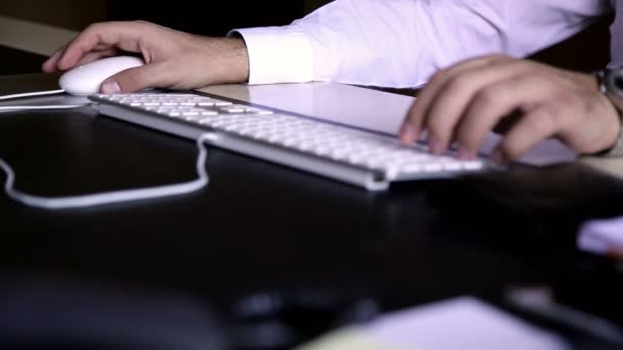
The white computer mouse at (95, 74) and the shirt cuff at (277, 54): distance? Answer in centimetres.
20.3cm.
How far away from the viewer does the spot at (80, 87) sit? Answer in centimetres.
117.7cm.
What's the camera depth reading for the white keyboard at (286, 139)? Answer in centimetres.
91.7cm.
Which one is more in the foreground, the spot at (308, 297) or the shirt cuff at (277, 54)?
The spot at (308, 297).
